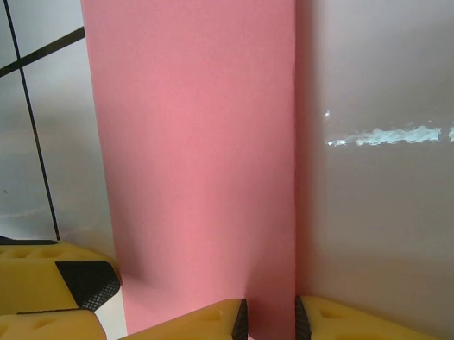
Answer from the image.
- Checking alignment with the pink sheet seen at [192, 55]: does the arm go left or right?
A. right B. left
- B.
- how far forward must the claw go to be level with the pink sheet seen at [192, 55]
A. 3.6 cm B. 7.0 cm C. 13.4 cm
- A.
